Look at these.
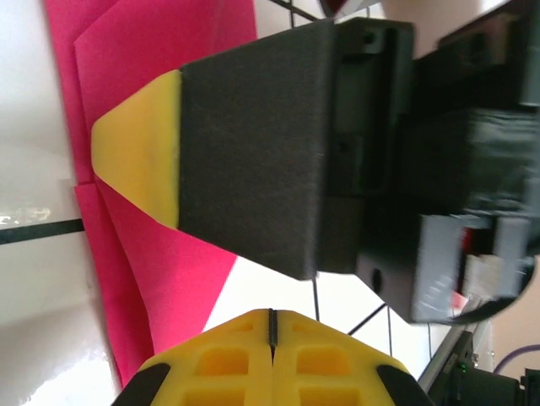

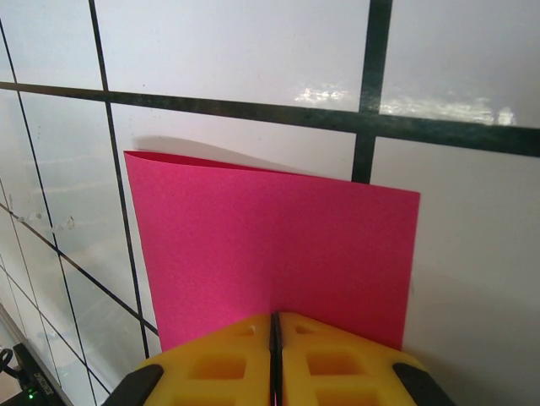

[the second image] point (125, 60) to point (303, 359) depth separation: 40 mm
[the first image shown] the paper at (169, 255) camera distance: 124 mm
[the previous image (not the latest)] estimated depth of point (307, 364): 72 mm
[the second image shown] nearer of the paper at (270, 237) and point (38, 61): the paper at (270, 237)
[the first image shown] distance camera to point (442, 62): 76 mm
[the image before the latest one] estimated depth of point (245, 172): 74 mm
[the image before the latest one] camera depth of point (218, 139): 73 mm
